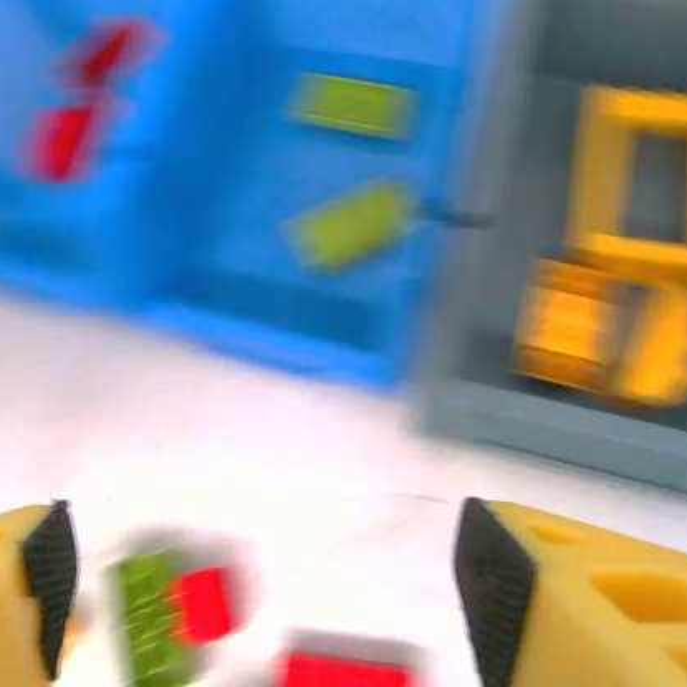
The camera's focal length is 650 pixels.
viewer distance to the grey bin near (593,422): 0.273 m.
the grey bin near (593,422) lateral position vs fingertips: Right 0.141 m.
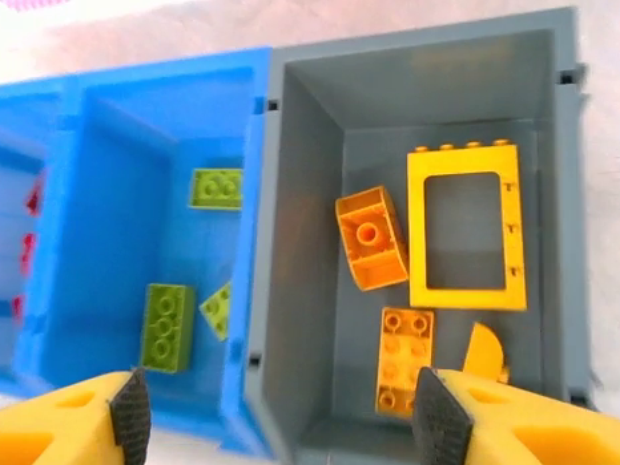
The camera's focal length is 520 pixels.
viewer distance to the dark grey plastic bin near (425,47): 0.263 m.
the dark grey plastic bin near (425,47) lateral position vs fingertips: Right 0.075 m.
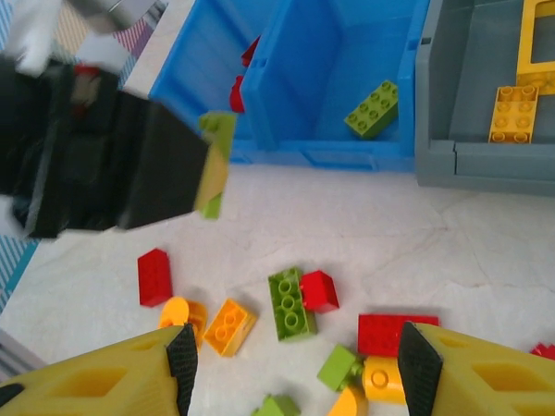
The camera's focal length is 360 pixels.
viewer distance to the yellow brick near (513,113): 0.311 m.
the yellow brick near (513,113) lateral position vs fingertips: Right 0.190 m.
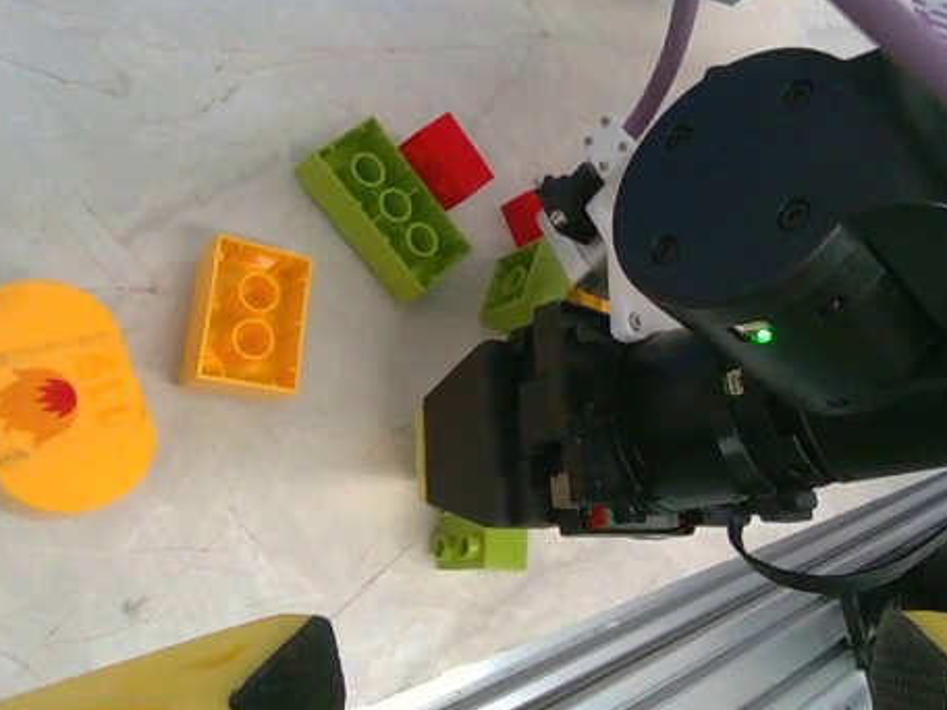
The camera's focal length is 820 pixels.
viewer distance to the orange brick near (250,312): 0.261 m.
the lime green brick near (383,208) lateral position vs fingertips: Left 0.080 m.
